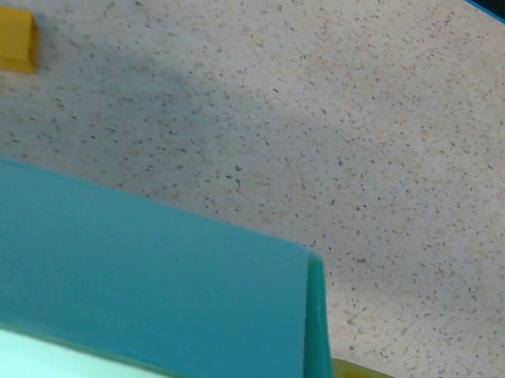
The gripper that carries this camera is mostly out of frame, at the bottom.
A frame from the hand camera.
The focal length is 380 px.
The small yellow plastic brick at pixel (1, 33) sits 250 mm from the gripper's fingertips.
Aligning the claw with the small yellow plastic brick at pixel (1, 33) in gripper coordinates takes 160 mm to the left and 81 mm up.
